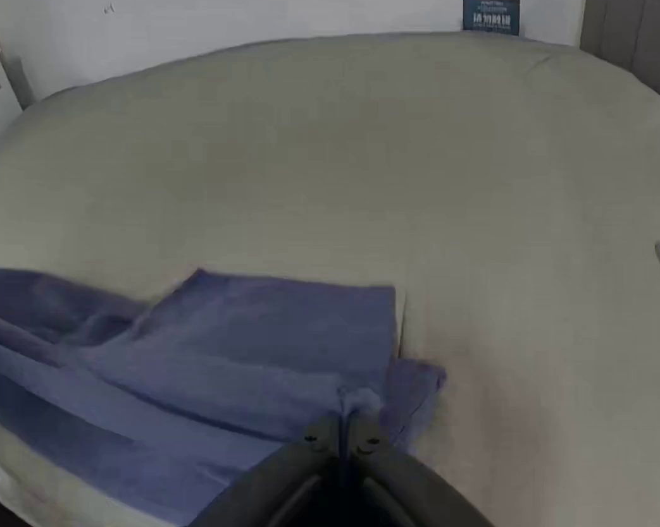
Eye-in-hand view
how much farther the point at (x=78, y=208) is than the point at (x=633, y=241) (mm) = 172
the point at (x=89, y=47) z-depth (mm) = 1040
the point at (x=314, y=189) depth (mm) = 382
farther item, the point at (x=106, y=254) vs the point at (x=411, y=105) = point at (x=411, y=105)
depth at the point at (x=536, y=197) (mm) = 327
